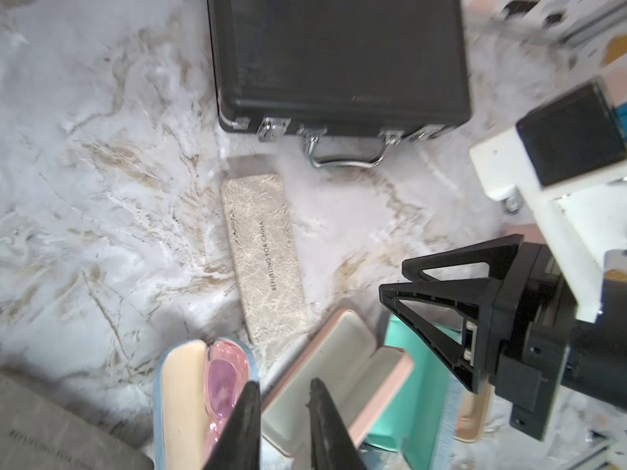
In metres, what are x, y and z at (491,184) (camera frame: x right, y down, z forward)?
(0.079, -0.021, 0.128)

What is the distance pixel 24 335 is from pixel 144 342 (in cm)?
9.7

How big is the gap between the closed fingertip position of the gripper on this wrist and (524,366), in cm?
10.8

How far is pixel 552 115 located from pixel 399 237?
268 mm

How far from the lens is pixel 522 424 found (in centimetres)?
13.5

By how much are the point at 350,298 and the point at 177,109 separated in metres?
0.28

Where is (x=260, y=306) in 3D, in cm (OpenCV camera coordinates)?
(-5.4, 6.8, 26.0)

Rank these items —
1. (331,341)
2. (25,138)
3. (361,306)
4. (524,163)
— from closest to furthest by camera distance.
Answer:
(524,163) < (25,138) < (331,341) < (361,306)

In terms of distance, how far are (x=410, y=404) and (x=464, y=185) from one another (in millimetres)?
301

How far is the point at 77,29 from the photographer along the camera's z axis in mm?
231

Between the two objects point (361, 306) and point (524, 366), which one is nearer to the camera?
point (524, 366)

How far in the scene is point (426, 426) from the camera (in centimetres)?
30.7

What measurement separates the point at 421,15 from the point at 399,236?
24.0cm

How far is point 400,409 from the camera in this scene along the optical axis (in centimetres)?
34.8

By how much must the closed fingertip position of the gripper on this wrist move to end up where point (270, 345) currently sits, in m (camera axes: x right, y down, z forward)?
(-0.040, 0.065, 0.202)

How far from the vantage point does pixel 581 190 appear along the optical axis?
0.11 meters

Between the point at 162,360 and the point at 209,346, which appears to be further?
the point at 209,346

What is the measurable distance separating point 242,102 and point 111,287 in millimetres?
205

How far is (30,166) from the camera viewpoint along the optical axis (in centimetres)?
21.2

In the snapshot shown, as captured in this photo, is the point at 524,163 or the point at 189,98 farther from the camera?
the point at 189,98

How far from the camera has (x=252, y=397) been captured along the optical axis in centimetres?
8.1

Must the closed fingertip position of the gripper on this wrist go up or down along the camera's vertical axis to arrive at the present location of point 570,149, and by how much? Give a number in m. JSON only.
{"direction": "up", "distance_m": 0.083}

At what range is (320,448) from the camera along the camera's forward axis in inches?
2.52

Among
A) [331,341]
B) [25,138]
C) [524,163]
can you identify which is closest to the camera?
[524,163]

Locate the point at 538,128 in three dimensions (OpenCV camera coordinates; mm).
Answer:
(86, -38, 114)

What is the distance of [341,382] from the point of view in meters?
0.33

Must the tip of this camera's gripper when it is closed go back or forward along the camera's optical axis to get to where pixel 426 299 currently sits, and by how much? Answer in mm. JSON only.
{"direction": "forward", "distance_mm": 91}
